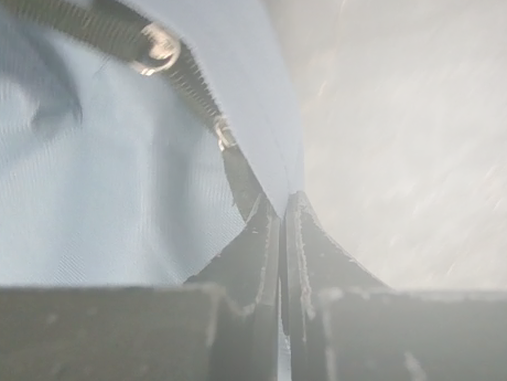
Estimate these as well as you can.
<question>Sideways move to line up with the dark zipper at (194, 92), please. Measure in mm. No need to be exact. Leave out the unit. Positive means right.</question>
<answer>-32</answer>
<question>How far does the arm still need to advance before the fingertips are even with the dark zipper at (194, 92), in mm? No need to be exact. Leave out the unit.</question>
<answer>39</answer>
